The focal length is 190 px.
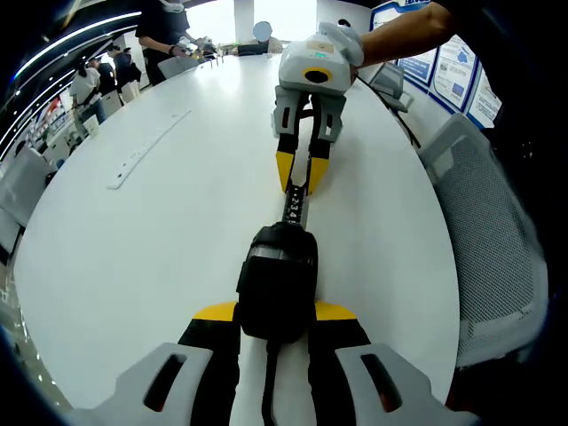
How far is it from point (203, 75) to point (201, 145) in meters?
0.775

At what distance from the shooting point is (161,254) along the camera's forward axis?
0.633 ft

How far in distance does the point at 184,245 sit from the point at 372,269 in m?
0.224

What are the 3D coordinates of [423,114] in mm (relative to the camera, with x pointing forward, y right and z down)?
(1531, 1770, -1250)

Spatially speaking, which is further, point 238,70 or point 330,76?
point 238,70

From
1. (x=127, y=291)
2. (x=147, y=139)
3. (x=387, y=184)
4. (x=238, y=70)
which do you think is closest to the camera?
(x=127, y=291)

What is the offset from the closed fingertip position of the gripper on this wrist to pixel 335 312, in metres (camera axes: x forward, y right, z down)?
(-0.022, 0.028, -0.003)

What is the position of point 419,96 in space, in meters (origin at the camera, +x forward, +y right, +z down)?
(1.505, 1.780, -1.535)

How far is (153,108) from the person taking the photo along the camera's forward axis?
482mm

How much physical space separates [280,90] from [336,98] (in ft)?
0.227

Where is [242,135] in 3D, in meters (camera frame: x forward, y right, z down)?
(0.330, -0.071, -0.155)

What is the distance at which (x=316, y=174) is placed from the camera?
21.6 centimetres

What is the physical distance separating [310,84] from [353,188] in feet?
0.519

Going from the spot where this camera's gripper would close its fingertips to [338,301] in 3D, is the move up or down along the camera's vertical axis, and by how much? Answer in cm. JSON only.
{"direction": "down", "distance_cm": 3.0}

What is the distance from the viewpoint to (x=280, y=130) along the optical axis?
0.200 meters

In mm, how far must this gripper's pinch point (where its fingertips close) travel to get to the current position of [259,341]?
66

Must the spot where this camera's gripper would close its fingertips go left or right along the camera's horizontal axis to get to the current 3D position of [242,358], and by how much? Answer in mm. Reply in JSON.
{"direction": "left", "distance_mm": 38}

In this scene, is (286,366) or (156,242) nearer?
(286,366)

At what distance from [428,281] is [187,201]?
1.149 ft

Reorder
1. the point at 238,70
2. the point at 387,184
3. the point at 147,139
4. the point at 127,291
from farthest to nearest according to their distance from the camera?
1. the point at 238,70
2. the point at 147,139
3. the point at 387,184
4. the point at 127,291

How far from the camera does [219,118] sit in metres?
0.380

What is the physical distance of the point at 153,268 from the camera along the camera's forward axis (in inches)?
7.18

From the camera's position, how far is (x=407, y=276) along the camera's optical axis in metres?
0.187

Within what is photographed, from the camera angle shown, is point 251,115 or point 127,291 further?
point 251,115

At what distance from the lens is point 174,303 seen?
0.536 feet

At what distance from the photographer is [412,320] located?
156mm

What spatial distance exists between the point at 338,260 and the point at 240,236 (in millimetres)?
115
